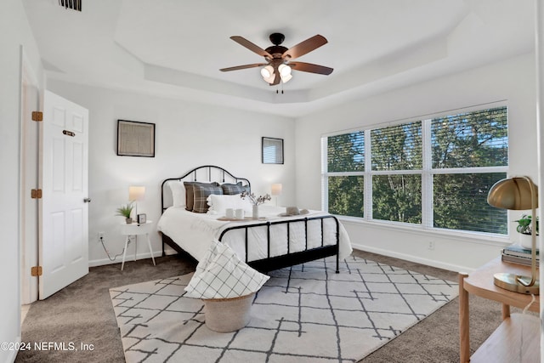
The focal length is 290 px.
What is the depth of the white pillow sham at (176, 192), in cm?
435.2
